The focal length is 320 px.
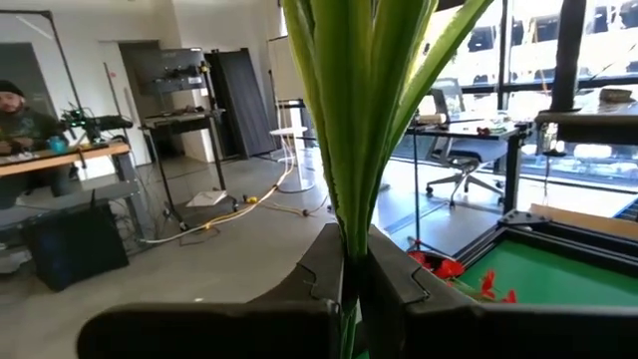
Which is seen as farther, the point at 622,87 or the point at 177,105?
the point at 177,105

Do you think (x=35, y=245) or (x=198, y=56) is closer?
(x=35, y=245)

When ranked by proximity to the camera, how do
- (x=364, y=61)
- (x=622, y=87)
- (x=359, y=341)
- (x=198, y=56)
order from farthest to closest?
(x=198, y=56) > (x=622, y=87) > (x=359, y=341) > (x=364, y=61)

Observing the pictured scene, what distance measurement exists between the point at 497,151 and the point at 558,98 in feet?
6.121

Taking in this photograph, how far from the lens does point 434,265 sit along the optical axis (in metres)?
0.424

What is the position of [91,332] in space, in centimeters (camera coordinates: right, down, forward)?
(-2.7, 1.8, 3.8)

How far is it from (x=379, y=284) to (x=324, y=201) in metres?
3.041

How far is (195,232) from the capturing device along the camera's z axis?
2804mm

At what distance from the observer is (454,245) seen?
6.577 feet

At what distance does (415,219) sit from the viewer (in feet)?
8.044

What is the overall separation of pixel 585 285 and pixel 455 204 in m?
2.265

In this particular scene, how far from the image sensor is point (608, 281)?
0.392m

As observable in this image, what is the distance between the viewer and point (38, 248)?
2.073 m

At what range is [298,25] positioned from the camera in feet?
0.274

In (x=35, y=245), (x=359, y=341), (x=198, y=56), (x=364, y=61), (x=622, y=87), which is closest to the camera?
(x=364, y=61)

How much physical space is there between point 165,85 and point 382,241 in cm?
276.6

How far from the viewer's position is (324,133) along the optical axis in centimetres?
8.7

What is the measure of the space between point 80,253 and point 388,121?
274.4 cm

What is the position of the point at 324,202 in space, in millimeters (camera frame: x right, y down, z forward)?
(25, 184, 3083)

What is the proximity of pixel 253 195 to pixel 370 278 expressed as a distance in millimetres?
3393

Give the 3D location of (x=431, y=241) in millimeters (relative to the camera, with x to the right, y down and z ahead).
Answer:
(706, 376, 2082)

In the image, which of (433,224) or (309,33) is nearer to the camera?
(309,33)

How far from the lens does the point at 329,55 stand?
3.05 inches
